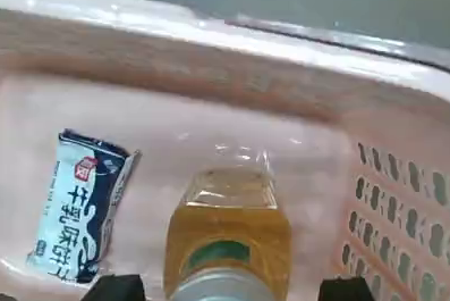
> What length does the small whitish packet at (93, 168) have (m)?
0.089
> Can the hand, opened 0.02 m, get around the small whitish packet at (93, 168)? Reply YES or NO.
NO
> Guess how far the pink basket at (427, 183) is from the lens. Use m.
0.192
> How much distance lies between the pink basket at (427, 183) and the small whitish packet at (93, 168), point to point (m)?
0.193
